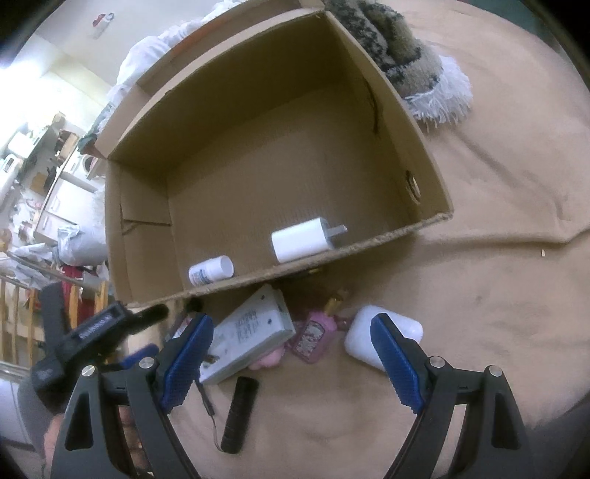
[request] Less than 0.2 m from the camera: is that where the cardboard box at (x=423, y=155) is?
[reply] yes
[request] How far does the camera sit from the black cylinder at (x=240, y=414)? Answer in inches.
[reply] Its depth is about 6.7 in.
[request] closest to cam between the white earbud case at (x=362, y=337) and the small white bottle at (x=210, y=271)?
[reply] It's the white earbud case.
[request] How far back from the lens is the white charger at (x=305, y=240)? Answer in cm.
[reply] The camera is 17.3 cm from the white charger at (x=305, y=240).
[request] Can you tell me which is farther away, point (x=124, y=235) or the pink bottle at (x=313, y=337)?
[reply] Probably point (x=124, y=235).
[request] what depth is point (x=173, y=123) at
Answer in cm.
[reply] That's 19.0 cm.
